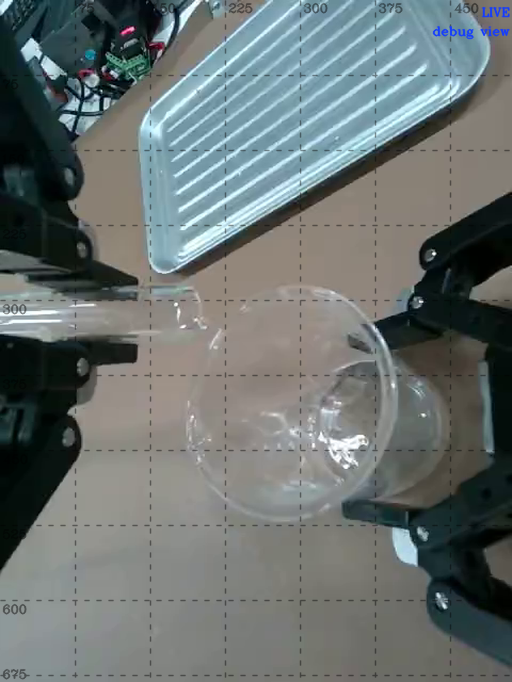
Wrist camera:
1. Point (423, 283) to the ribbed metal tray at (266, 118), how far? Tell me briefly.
Estimated: 222 mm.
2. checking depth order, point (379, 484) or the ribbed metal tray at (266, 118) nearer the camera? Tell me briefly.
Point (379, 484).
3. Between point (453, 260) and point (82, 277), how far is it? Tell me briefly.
That's roughly 130 mm.
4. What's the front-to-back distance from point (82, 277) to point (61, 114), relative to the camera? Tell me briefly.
Just about 437 mm.
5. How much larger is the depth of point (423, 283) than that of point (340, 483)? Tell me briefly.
About 35 mm.
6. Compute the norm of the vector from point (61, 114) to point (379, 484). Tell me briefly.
About 607 mm apart.
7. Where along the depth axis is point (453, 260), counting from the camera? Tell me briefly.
The camera is 154 mm from point (453, 260).
